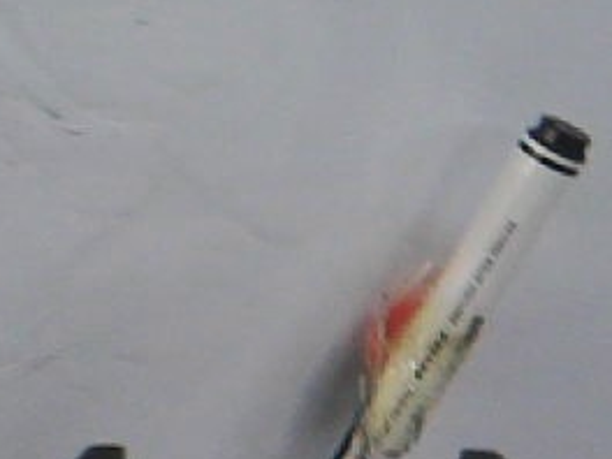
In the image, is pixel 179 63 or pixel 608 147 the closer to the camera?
pixel 179 63

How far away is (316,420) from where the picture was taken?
0.306 m

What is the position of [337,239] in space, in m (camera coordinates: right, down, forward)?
(0.008, 0.003, 0.279)

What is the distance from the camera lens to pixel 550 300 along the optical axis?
1.020ft

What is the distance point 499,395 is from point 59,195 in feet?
0.463

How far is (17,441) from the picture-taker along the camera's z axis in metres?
0.279

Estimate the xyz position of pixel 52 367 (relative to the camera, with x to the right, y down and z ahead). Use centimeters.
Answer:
(-6.0, 3.3, 27.1)

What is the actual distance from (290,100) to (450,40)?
40 mm

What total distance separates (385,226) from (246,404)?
59mm

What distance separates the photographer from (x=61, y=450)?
11.18 inches

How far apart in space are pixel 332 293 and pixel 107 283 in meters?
0.057

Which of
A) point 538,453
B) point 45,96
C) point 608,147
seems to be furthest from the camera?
point 538,453

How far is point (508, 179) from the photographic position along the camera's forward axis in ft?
0.859

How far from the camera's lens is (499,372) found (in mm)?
318

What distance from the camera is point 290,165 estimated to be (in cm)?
26.5

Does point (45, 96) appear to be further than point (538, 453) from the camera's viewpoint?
No

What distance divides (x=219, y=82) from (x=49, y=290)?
0.062 metres

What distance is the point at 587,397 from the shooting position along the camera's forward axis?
13.13 inches

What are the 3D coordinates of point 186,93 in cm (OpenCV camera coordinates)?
(-2.6, -3.0, 24.8)

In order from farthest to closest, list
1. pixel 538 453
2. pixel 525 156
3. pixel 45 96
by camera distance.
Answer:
pixel 538 453
pixel 525 156
pixel 45 96

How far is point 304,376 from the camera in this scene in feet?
0.976

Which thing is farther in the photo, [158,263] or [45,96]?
[158,263]

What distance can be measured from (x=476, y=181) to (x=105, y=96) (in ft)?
0.316
